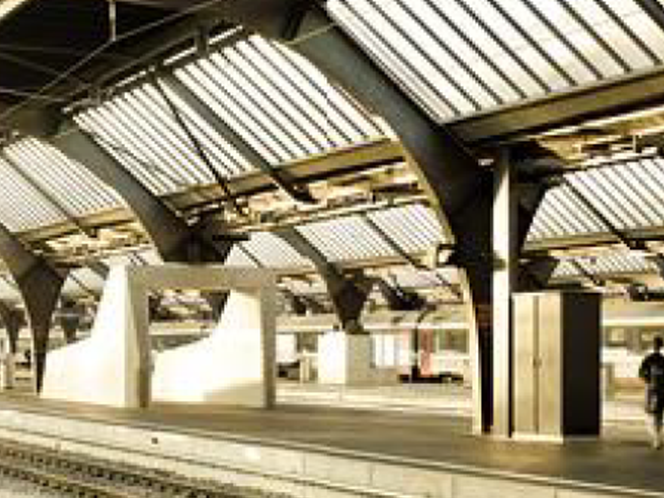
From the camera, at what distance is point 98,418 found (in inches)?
1438

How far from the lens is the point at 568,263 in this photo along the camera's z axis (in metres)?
59.8

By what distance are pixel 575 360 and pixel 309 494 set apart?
6636 millimetres

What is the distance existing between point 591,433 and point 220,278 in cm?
1181

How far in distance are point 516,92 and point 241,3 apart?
459 cm

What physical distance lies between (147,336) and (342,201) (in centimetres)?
538

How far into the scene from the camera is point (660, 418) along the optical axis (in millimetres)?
26748

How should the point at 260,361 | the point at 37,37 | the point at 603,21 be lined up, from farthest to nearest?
the point at 260,361, the point at 37,37, the point at 603,21

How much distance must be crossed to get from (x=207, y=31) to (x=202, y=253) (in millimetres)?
14801

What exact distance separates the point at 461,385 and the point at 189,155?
66.7ft

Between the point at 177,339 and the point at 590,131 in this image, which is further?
the point at 177,339

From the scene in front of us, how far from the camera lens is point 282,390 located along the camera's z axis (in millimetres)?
55063

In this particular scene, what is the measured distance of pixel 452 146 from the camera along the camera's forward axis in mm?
31860

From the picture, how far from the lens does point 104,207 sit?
48971mm

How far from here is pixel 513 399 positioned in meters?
29.8

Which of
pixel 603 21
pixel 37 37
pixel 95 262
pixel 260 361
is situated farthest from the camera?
pixel 95 262

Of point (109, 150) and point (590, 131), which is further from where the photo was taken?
point (109, 150)

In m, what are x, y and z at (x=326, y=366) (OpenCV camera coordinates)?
(-0.29, 3.93, 61.42)

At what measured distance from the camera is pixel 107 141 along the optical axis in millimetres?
42566

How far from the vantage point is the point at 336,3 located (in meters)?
30.0

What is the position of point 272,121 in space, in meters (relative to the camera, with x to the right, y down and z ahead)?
(-1.22, -2.58, 36.74)

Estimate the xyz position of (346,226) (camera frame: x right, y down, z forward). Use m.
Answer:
(0.36, -0.67, 54.42)
